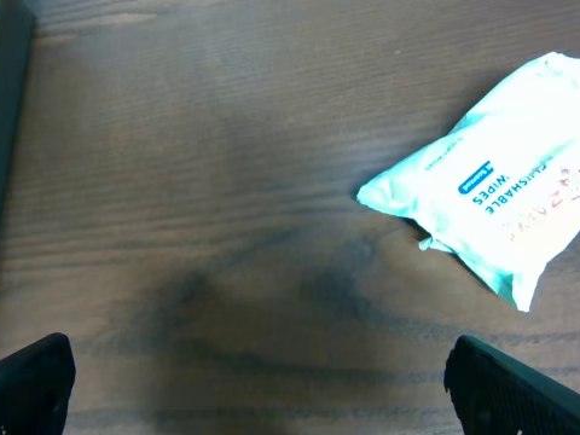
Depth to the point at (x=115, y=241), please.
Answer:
It's roughly 20.6 cm from the lens.
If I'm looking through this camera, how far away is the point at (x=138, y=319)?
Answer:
18.8 cm or so.
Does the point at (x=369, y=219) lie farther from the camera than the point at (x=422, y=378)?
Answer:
Yes.
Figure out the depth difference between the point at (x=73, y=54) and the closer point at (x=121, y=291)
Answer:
Just about 6.8 cm.
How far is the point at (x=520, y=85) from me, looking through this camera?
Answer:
18.6 cm or so.
